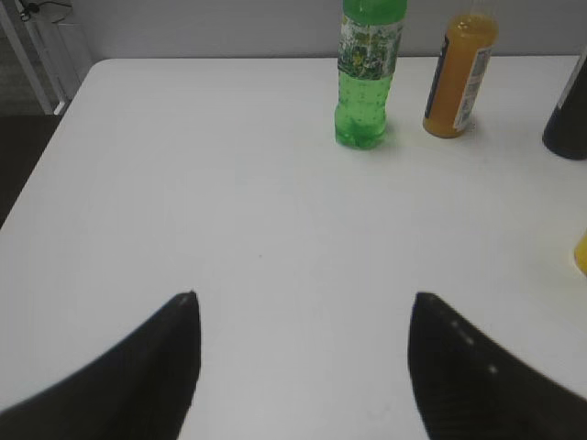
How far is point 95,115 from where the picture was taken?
592 mm
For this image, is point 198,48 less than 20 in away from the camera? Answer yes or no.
no
